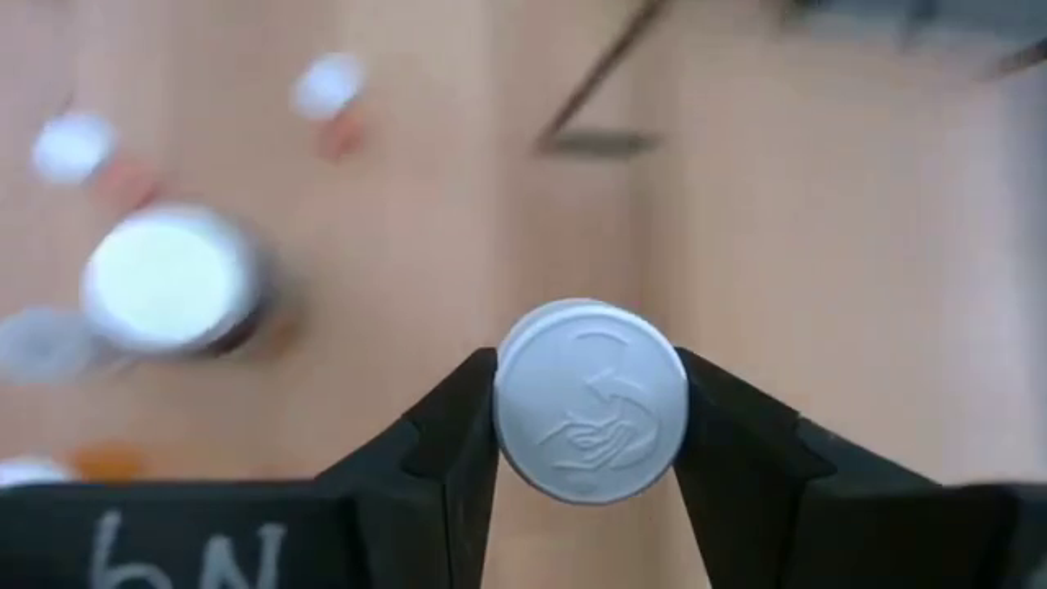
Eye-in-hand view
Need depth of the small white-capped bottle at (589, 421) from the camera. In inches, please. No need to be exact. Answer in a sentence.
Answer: The camera sees the small white-capped bottle at (589, 421) at a depth of 4 in.
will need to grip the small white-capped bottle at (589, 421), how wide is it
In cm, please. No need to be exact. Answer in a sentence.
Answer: From the image, the width of the small white-capped bottle at (589, 421) is estimated at 3 cm.
